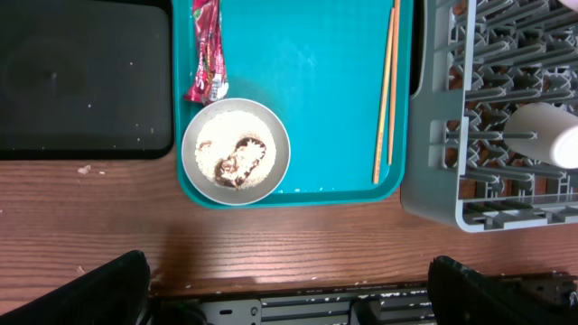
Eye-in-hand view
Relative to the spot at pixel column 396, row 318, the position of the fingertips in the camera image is higher.
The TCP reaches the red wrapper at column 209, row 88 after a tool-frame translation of 87 mm to the left, 5 mm up and 251 mm forward.
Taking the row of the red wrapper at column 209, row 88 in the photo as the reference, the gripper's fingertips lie below it.
